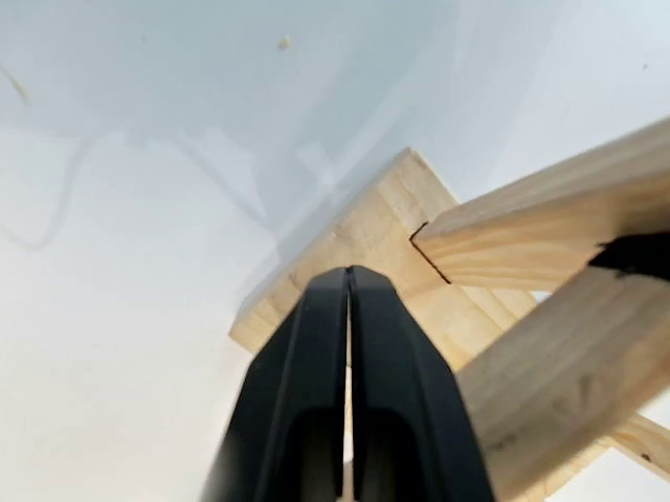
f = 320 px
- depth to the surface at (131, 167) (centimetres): 15.8
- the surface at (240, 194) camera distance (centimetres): 16.6
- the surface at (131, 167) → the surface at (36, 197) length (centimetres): 5.0
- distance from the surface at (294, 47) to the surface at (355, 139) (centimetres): 5.0
